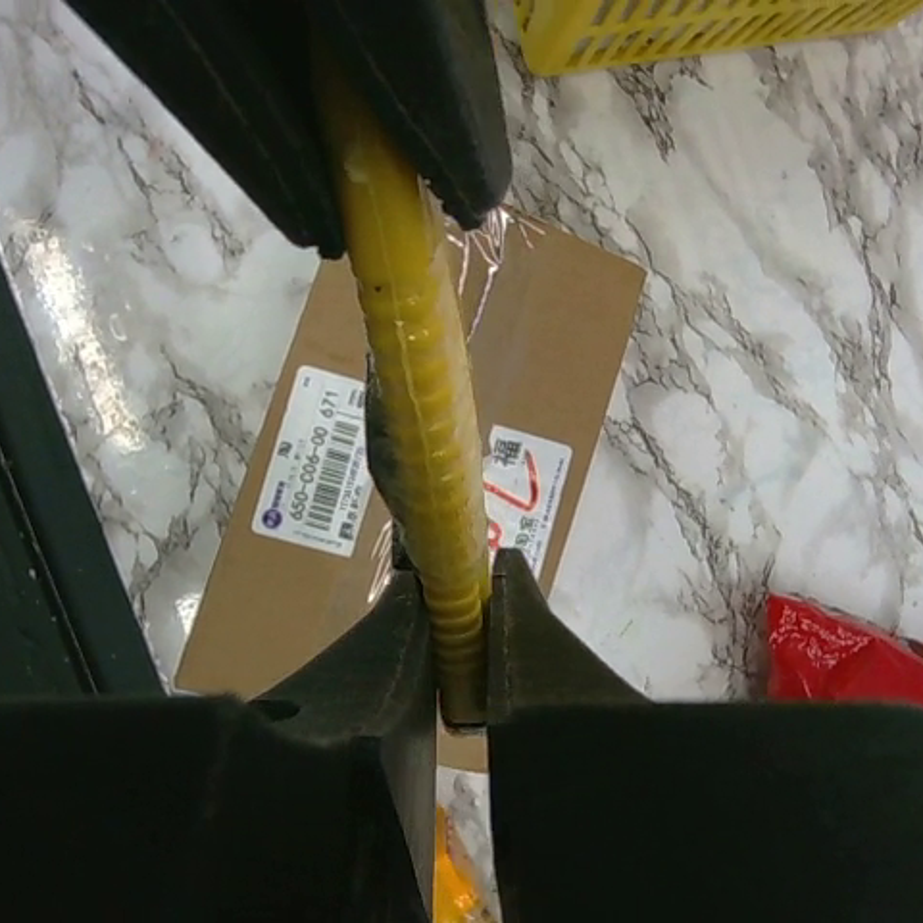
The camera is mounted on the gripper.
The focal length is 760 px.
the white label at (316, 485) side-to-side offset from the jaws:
Left by 2.9 in
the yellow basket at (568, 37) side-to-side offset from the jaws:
Right by 1.7 in
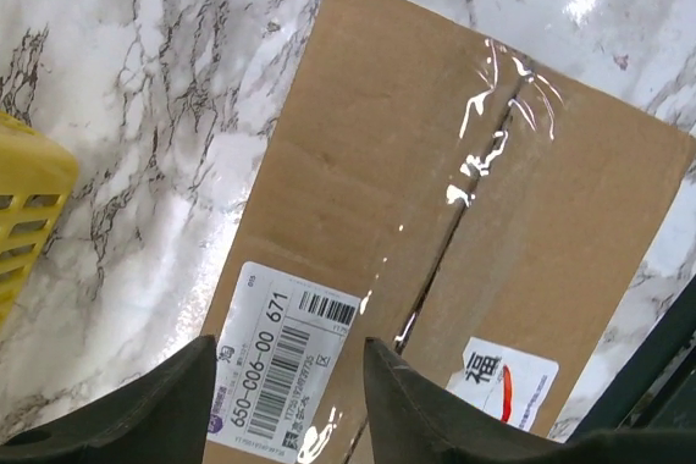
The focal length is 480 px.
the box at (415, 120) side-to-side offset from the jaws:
Right by 1.7 in
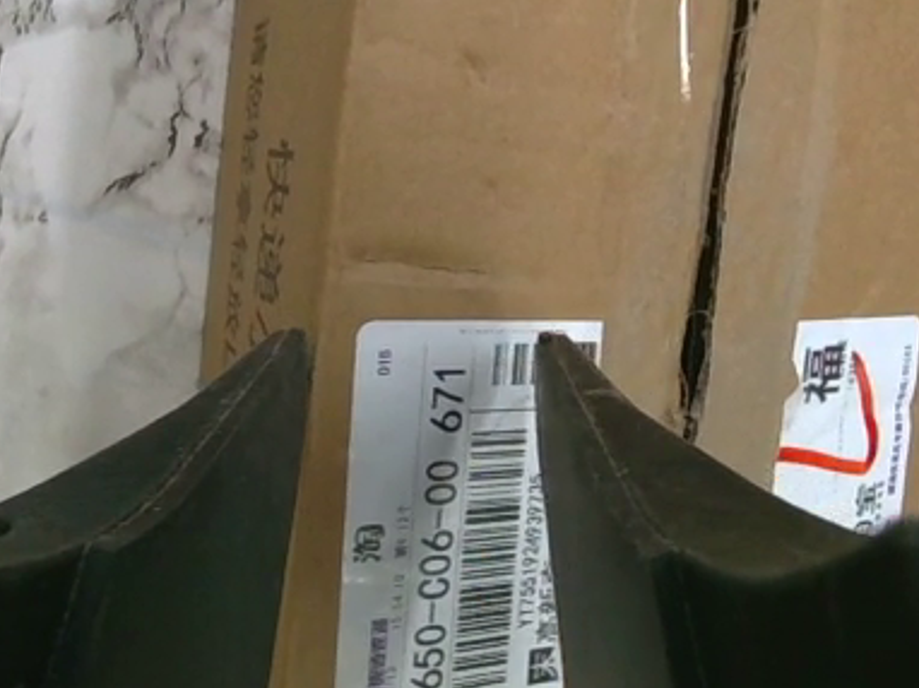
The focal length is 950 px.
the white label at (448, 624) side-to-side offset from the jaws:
Right by 0.2 in
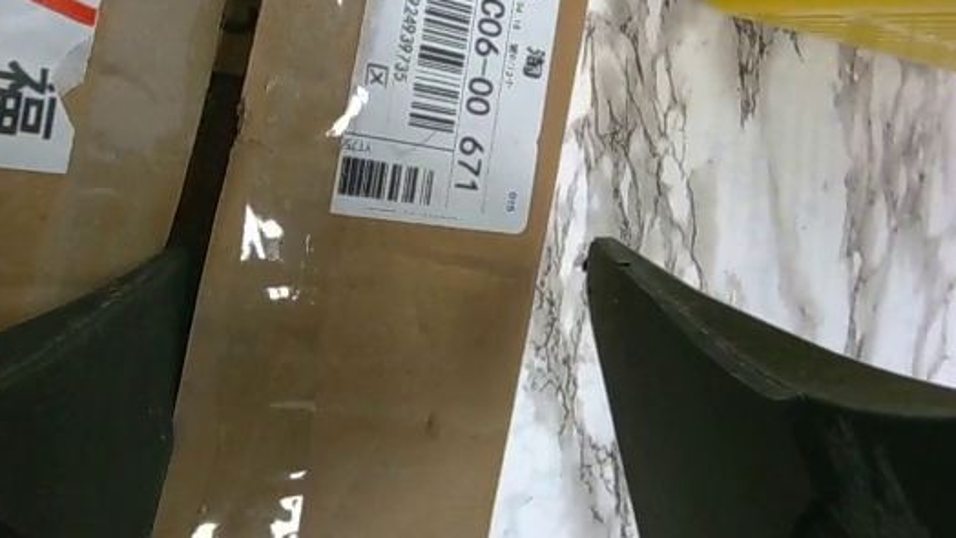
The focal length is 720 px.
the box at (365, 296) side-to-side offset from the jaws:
Left by 0.2 in
